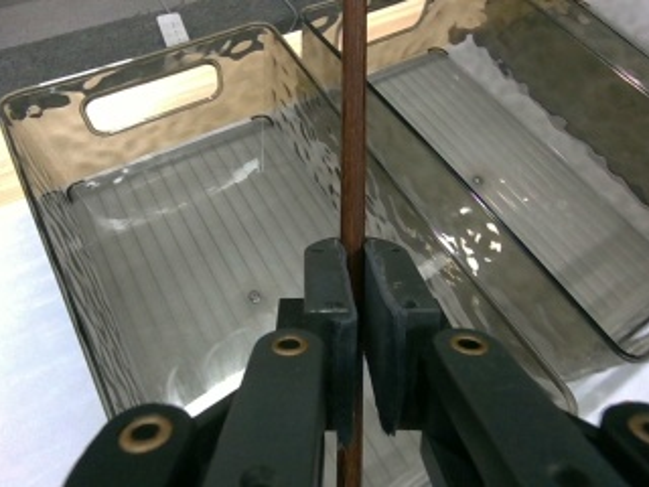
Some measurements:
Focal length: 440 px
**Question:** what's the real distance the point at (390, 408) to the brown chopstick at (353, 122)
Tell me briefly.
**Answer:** Straight line: 59 millimeters.

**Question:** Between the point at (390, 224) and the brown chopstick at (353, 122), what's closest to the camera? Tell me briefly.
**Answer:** Closer: the brown chopstick at (353, 122)

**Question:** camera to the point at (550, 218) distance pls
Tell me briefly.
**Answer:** Depth: 309 millimeters.

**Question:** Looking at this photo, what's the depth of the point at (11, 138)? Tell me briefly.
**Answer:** Close to 203 millimeters.

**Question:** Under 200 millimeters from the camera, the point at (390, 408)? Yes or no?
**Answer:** Yes.

